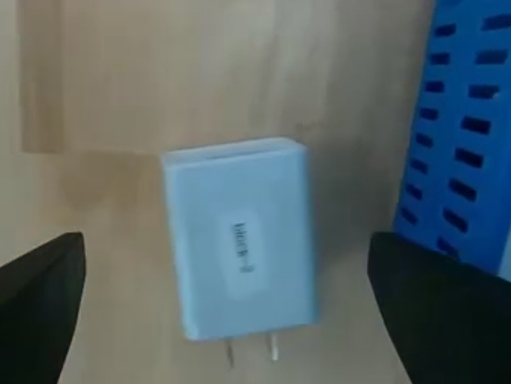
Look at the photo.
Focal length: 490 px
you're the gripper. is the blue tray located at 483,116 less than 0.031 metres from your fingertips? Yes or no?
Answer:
No
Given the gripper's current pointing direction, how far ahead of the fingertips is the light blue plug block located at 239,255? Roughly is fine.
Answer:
1 centimetre
